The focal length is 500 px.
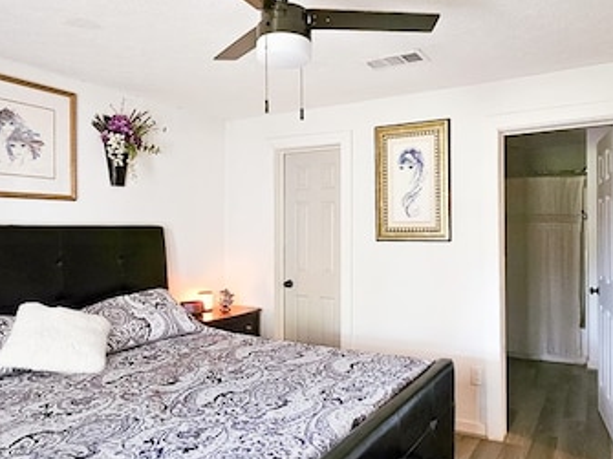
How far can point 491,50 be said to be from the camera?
267 cm

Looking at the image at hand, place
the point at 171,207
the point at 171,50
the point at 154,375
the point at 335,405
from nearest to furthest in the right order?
the point at 335,405 < the point at 154,375 < the point at 171,50 < the point at 171,207

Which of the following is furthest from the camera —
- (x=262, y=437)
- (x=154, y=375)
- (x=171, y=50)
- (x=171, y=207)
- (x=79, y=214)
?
(x=171, y=207)

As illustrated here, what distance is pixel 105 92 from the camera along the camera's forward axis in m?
3.43

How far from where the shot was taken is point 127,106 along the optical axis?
3560 millimetres

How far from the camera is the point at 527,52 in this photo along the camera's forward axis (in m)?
2.68

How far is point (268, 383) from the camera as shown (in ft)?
7.08

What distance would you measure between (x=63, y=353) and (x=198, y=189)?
1.99 m

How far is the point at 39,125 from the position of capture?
121 inches

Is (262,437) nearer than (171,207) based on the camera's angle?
Yes

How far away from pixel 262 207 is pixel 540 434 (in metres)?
2.65

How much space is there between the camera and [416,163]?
3.49 meters

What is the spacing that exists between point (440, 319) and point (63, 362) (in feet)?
7.52

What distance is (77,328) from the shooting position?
2512 mm

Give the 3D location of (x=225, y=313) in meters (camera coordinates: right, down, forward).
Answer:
(-0.61, 0.65, 3.90)

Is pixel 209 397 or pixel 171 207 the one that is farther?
pixel 171 207

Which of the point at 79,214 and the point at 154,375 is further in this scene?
the point at 79,214

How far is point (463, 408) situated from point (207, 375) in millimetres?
1921

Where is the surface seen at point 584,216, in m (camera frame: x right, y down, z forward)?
(2.69, -0.12, 4.70)

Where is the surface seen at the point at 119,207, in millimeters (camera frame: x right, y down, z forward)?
(-1259, -149, 3511)

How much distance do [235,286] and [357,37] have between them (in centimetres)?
254

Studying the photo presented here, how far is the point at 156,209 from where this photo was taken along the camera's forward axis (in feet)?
12.4

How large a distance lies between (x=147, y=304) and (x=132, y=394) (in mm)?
1108
